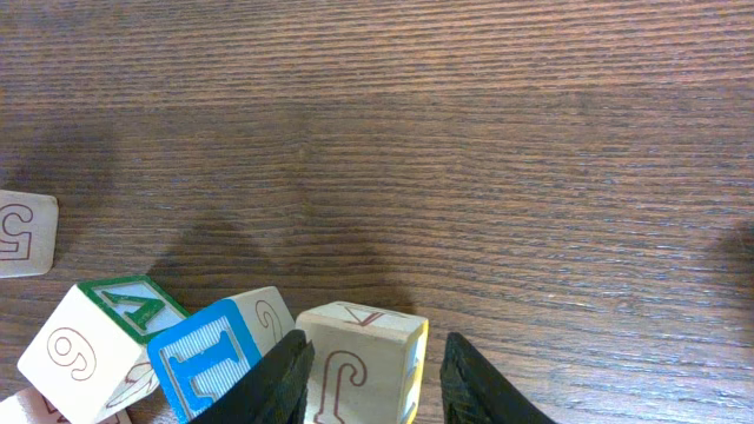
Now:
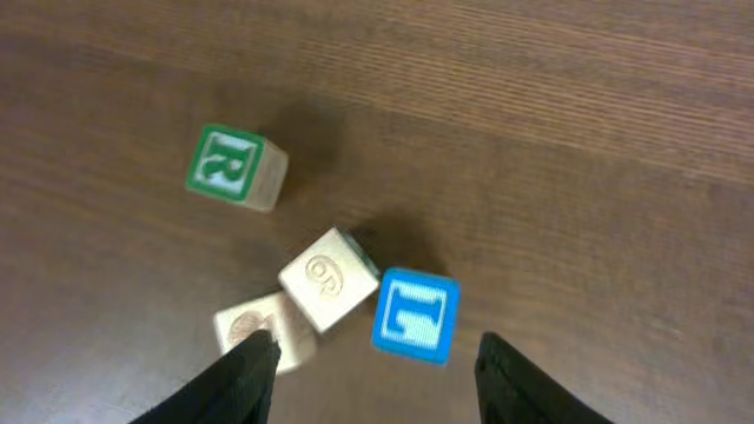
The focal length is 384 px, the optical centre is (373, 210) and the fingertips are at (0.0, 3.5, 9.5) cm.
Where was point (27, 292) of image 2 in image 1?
out of view
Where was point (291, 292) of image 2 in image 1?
[35, 386]
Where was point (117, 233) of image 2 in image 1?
out of view
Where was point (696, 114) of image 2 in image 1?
[539, 9]
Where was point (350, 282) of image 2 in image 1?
[105, 356]
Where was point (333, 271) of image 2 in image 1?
[81, 345]
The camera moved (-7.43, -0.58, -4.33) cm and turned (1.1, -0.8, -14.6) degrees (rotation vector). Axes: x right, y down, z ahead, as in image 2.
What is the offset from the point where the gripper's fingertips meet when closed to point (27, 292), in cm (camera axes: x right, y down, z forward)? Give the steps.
Match in image 1: out of view, so can't triangulate
Depth by eye ≈ 20.1 cm
Right of the camera ≈ -18.4 cm
Down from the camera ≈ 4.4 cm
Offset = (right, down, depth) - fingertips = (-18.4, 4.4, 20.1) - (0.0, 3.5, 9.5) = (-18.4, 0.9, 10.6) cm
Between the fingers? no
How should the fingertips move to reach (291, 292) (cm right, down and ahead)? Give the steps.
Match in image 1: (35, 386)
Lens distortion: small
Without the rotation = (35, 386) rotated by (-1.1, 0.8, 14.6) degrees = (8, 303)
Disparity in x = 8 - 291 = -283 px
Pixels from centre = 8 - 373 = -365 px
Depth = (focal length · move right - pixels from centre · move ahead) / disparity = (384 · (-7.43) - (-365) · (-4.33)) / (-283) = (-2853.12 - 1580.45) / (-283) = -4433.57 / (-283) = 15.7 cm
Right of the camera = (x - centre x) · depth / focal length = (291 - 373) · 15.7 / 384 = -3.4 cm
Down from the camera = (y - centre y) · depth / focal length = (292 - 210) · 15.7 / 384 = 3.4 cm
Offset = (right, down, depth) - fingertips = (-3.4, 3.4, 15.7) - (0.0, 3.5, 9.5) = (-3.4, -0.1, 6.2) cm
Between the fingers? no
